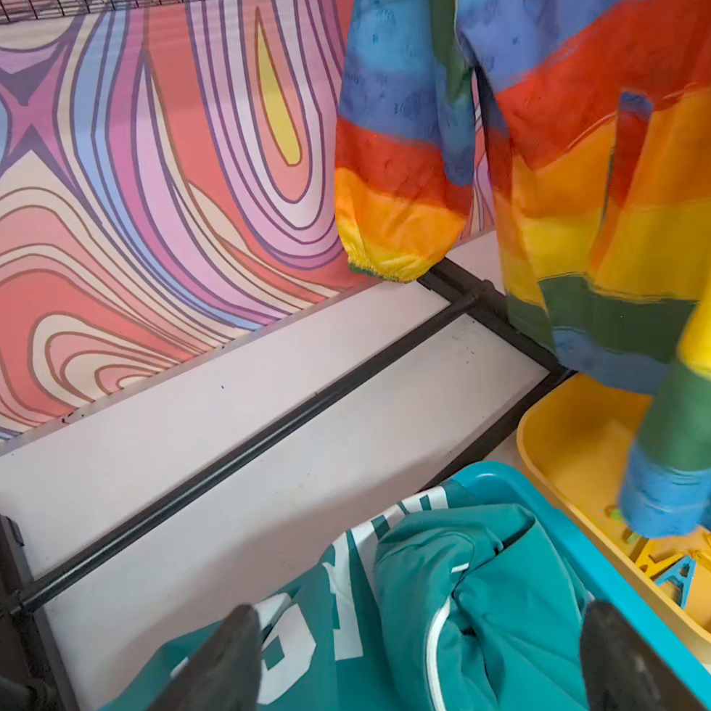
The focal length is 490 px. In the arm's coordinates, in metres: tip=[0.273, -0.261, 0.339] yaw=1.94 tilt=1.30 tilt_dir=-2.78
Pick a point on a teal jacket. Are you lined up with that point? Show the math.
Teal jacket: at (419, 695)
Going straight down, the gripper lands: below the picture
Error right in the picture ≈ 0.002 m
Error up in the picture ≈ 0.028 m
Picture right, in the arm's axes = (cos(yaw), sin(yaw)) = (cos(1.94), sin(1.94)) = (-0.361, 0.933)
Picture up, in the arm's axes = (-sin(yaw), cos(yaw)) = (-0.933, -0.361)
Move = error right * picture right + error up * picture up = 0.002 * (-0.361, 0.933) + 0.028 * (-0.933, -0.361) = (-0.027, -0.008) m
Target = tip + move = (0.273, -0.261) + (-0.027, -0.008) = (0.246, -0.269) m
Length of the move = sqrt((-0.027)^2 + (-0.008)^2) = 0.028 m
Lined up (within 0.02 m)? 0.028 >= 0.02, so no
